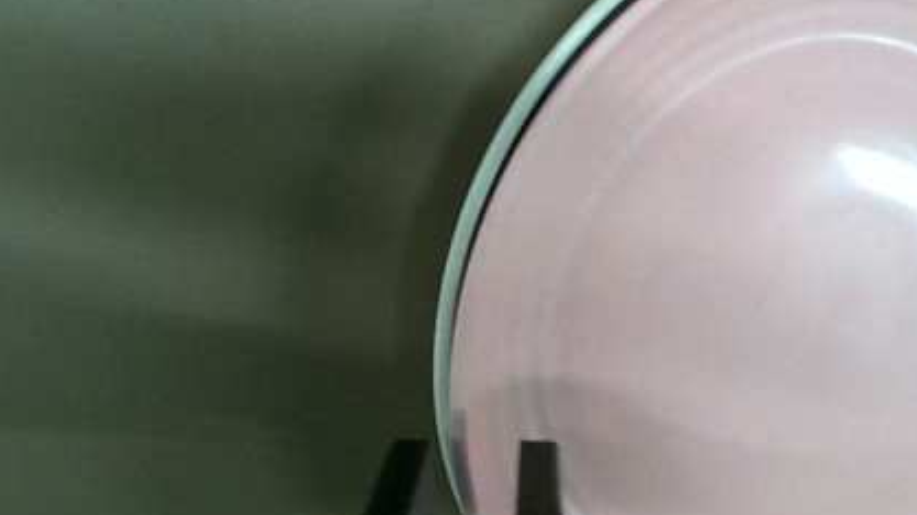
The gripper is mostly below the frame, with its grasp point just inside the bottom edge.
hand lateral shift for the pale pink plate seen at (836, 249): 8.2 centimeters to the right
Wrist-cam up/down from the gripper axis toward the pale pink plate: Up
remaining fingertip advance to the pale pink plate: 3.7 centimeters
